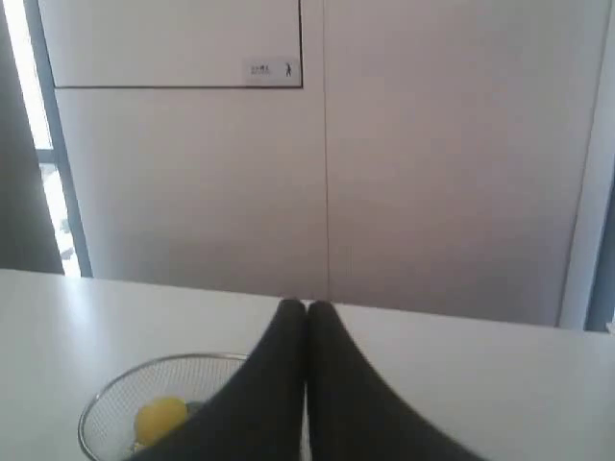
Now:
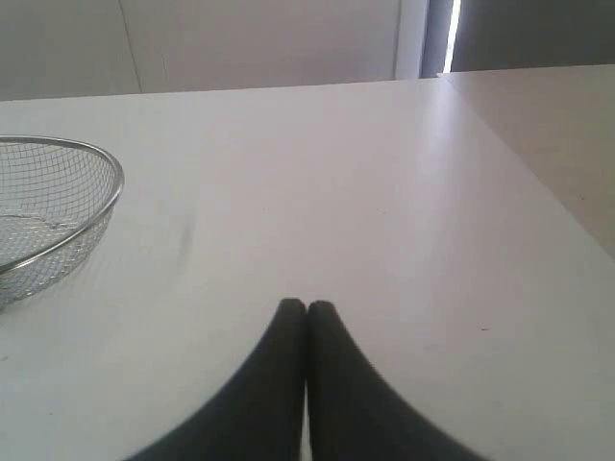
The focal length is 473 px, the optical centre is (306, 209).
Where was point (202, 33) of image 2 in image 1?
[395, 233]
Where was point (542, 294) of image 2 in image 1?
out of view
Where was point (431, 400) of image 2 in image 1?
out of view
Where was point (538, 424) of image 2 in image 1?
out of view
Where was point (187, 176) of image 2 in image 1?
hidden
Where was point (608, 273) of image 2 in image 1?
out of view
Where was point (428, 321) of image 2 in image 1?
out of view
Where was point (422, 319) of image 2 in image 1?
out of view
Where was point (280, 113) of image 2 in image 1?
[463, 344]
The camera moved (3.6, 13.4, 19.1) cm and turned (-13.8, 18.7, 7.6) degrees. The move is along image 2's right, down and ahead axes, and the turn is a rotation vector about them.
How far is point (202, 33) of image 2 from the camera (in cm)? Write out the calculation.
In image 1: (395, 233)
Lens distortion: small
With the camera's turn undone = (395, 233) rotated by (13.8, -18.7, -7.6) degrees = (234, 116)
Disparity in y = 116 − 33 = 83 px
Pixels from centre = 116 − 209 = -93 px
Depth = (focal length × move down − pixels from centre × move ahead) / disparity = (473 × 13.4 − (-93) × 19.1) / 83 = (6338.2 − (-1776.3)) / 83 = 8114.5 / 83 = 97.8 cm
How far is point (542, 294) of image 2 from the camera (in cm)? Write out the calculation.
In image 1: out of view, so can't triangulate
Depth ≈ 34.6 cm
